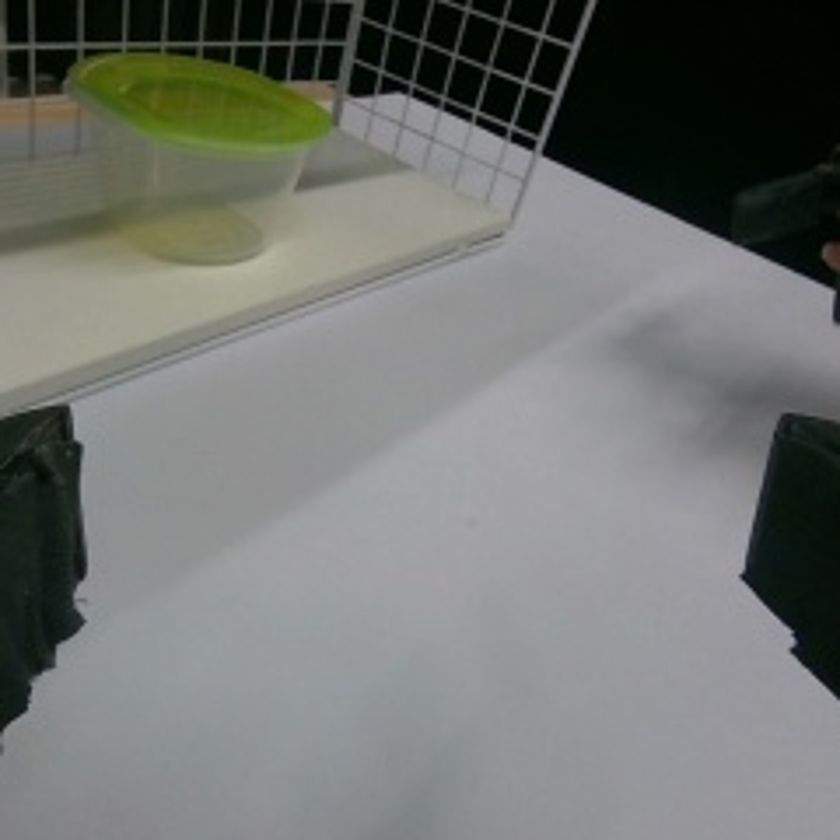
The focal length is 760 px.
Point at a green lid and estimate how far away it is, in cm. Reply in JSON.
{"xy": [257, 120], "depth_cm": 32.3}
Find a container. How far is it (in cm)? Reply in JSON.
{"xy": [208, 131], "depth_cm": 29.1}
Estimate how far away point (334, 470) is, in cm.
26.9
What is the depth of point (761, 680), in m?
0.236
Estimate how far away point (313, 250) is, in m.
0.374
